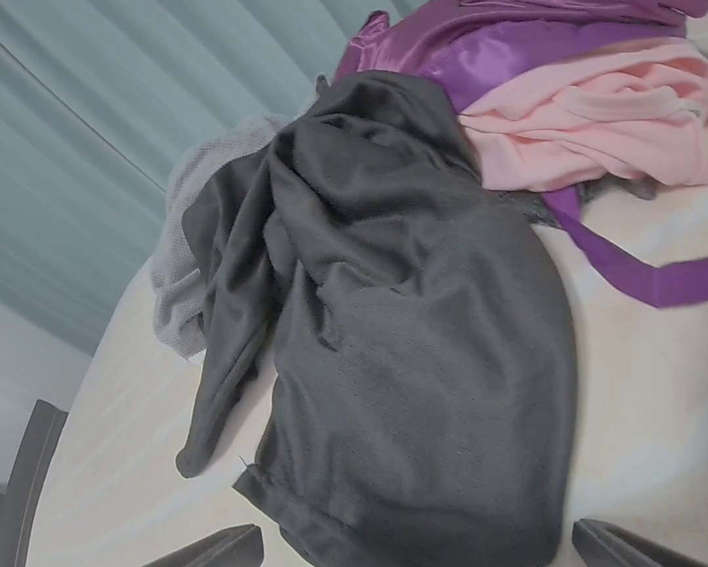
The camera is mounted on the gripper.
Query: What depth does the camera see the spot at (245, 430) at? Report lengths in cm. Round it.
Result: Somewhere near 20 centimeters.
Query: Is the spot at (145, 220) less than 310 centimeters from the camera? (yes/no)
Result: Yes
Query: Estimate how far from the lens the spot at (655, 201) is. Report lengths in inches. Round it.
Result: Depth: 4 inches.
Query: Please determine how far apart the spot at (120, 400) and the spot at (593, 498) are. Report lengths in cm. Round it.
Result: Approximately 59 centimeters.
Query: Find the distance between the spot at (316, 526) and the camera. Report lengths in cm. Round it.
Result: 11 centimeters, roughly.
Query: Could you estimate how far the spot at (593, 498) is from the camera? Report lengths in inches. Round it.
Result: That's 3 inches.
